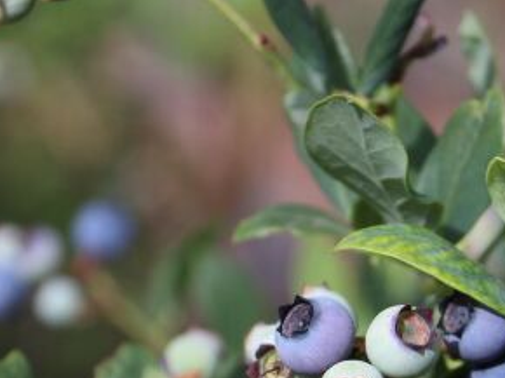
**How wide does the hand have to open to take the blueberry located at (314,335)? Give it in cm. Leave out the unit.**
1.3

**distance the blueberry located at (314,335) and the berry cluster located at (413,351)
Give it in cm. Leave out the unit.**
1.6

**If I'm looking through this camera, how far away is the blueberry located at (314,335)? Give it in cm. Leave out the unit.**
35.3

